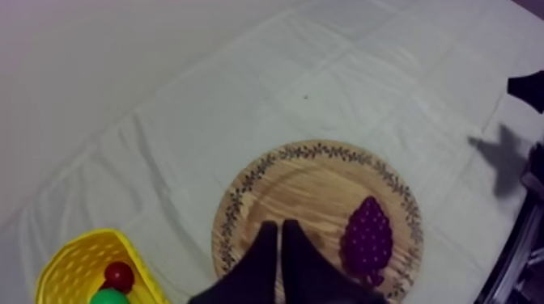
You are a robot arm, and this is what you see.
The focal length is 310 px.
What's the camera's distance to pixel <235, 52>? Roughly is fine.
694 mm
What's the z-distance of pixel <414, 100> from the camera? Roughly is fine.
577 mm
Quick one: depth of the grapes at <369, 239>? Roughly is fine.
428 mm
